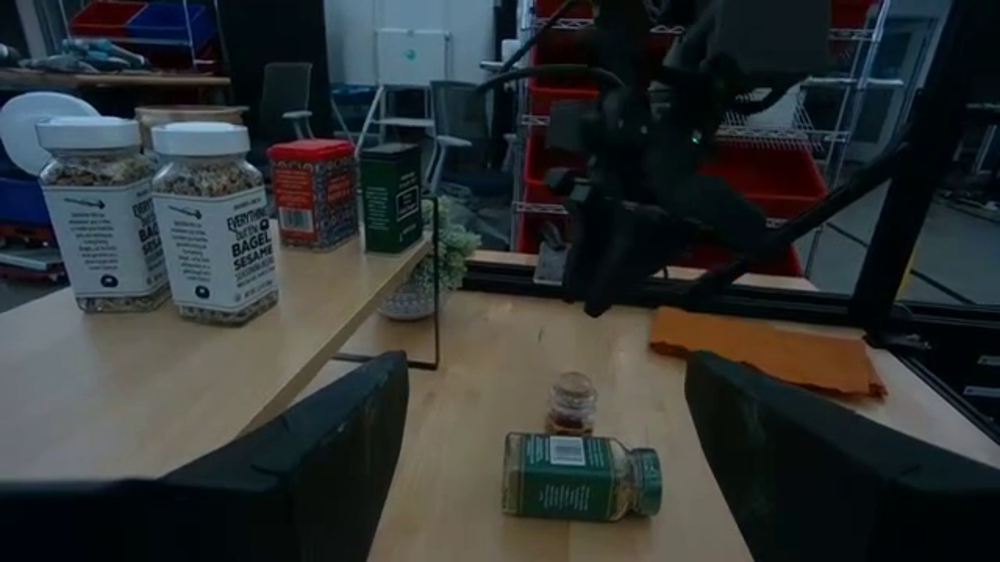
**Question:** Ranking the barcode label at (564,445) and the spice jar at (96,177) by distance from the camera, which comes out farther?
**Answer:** the barcode label

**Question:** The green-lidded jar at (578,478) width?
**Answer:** 53 mm

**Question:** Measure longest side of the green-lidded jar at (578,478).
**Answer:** 105 mm

